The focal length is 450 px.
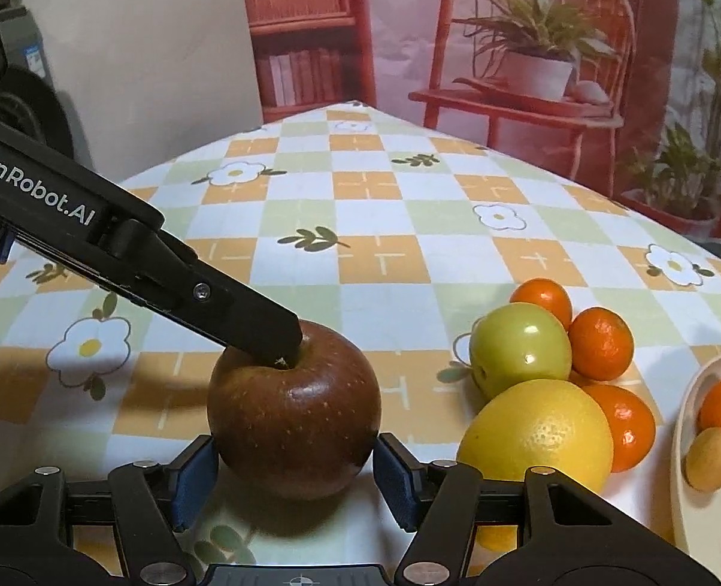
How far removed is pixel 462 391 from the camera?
20.5 centimetres

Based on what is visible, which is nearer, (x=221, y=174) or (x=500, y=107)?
(x=221, y=174)

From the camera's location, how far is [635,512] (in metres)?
0.151

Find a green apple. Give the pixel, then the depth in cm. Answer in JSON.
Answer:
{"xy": [520, 348], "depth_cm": 17.3}

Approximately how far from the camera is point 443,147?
18.13 inches

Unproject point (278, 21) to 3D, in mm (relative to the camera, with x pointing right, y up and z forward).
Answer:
(-127, 489, 682)

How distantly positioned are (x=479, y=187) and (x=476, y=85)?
506 millimetres

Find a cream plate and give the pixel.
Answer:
(688, 399)

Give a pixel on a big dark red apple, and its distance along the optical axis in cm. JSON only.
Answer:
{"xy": [296, 417], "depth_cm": 11.8}

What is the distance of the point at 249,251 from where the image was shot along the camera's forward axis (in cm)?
29.6

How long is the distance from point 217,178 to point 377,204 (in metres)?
0.157

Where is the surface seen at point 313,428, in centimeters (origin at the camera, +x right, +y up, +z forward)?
(-1.3, -3.7, 11.9)

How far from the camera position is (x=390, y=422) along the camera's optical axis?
0.630ft

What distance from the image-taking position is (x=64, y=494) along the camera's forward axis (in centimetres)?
6.7

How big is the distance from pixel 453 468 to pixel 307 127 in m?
0.484

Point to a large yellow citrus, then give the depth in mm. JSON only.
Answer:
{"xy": [538, 435], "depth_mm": 128}

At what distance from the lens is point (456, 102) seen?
31.19 inches

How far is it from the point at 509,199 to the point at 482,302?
0.486 ft

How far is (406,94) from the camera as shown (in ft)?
2.561

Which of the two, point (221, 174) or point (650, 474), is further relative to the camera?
point (221, 174)

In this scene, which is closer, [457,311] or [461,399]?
[461,399]
